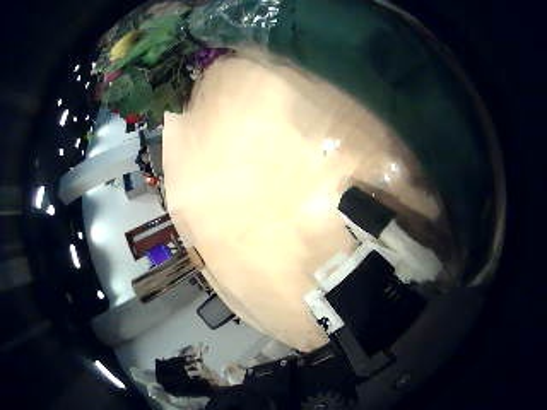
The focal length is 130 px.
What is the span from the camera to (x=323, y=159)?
2.69 inches

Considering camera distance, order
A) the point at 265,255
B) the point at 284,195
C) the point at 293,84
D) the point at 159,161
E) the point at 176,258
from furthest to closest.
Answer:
1. the point at 159,161
2. the point at 176,258
3. the point at 265,255
4. the point at 284,195
5. the point at 293,84

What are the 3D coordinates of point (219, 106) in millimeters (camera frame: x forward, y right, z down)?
(105, -49, -94)

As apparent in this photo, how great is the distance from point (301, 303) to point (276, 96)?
0.20 m

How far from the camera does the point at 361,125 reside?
49 mm

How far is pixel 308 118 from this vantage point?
2.54 inches

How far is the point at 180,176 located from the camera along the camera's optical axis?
25.1cm

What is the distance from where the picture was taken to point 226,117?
0.10 meters

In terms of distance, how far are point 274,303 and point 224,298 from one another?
1.558 feet

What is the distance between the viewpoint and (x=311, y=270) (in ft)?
0.33

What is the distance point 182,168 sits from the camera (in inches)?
8.91

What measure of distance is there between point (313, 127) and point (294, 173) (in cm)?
3.1

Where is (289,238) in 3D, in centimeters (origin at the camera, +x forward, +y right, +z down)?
(10.5, 1.7, 3.1)

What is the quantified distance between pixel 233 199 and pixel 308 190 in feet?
0.28

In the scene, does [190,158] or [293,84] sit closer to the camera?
[293,84]

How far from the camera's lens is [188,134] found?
16.4 centimetres

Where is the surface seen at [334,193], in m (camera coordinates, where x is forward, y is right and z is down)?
(0.071, 0.038, -0.005)

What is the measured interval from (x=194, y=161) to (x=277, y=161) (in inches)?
6.07

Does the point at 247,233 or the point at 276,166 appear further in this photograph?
the point at 247,233

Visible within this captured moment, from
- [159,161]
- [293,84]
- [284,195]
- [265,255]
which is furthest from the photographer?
[159,161]

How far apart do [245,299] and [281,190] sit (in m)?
0.31

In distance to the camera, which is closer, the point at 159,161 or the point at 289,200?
the point at 289,200

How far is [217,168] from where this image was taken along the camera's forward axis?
13.9cm
